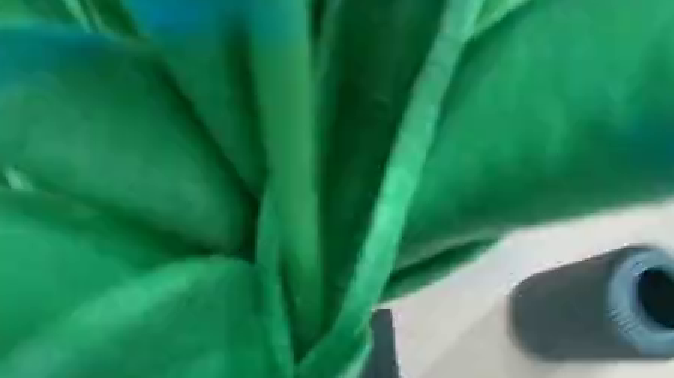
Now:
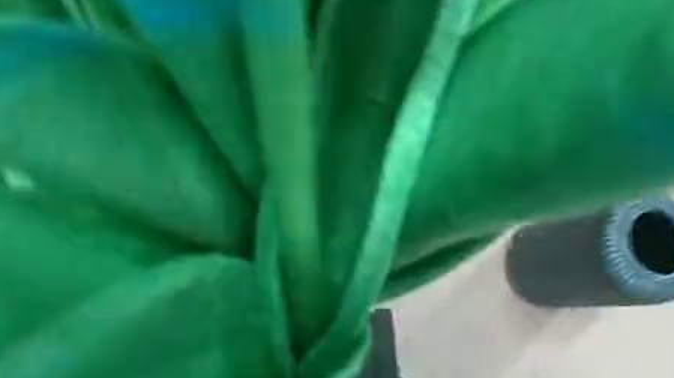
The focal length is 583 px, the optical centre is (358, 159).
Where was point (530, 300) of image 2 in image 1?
[536, 352]
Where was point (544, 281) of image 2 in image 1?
[549, 334]
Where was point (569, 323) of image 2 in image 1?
[573, 377]
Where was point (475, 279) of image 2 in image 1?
[481, 328]
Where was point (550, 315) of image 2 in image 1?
[554, 369]
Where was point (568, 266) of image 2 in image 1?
[574, 318]
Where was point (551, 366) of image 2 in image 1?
out of view
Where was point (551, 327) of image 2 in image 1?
out of view
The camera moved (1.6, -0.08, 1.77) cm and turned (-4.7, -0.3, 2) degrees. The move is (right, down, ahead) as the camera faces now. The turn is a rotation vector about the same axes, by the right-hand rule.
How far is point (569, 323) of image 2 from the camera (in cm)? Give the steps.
Same point in image 1: (573, 377)
Lens distortion: small
With the camera's turn undone = (573, 377) rotated by (4.7, 0.3, -2) degrees = (577, 317)
Shift in x = 577 - 569 = 8 px, too small to triangulate
Estimated depth: about 63.6 cm
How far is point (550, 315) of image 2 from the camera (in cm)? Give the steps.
Same point in image 1: (554, 369)
Lens distortion: small
With the camera's turn undone = (554, 369) rotated by (4.7, 0.3, -2) degrees = (559, 310)
Shift in x = 559 - 550 = 9 px, too small to triangulate
Estimated depth: about 63.3 cm
